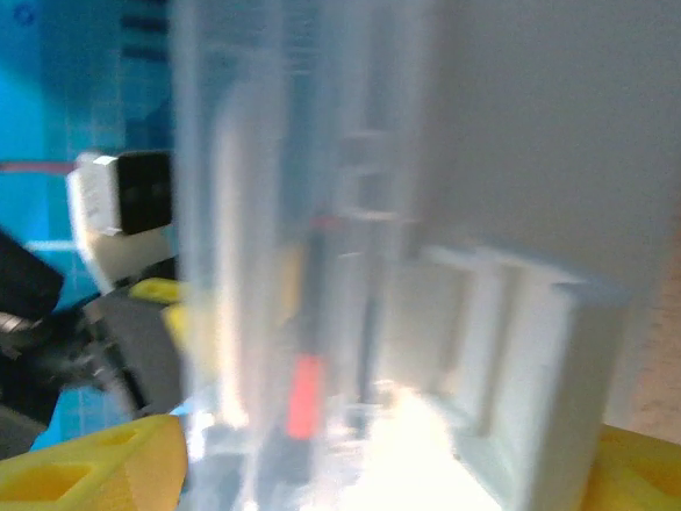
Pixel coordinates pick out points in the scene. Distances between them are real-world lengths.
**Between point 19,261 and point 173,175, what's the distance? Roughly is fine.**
4 inches

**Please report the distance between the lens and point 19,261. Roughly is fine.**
10 inches

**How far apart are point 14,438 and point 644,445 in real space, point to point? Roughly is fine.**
13 inches

